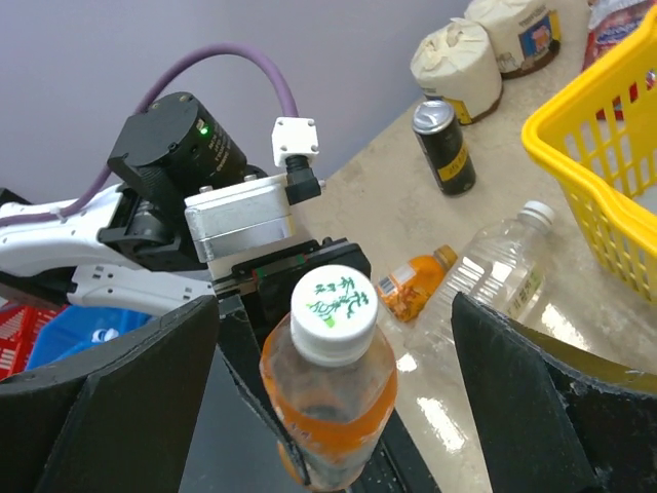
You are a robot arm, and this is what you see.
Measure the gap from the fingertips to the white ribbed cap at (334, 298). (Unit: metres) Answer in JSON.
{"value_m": 0.015}

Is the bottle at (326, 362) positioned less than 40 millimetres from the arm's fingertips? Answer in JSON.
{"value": true}

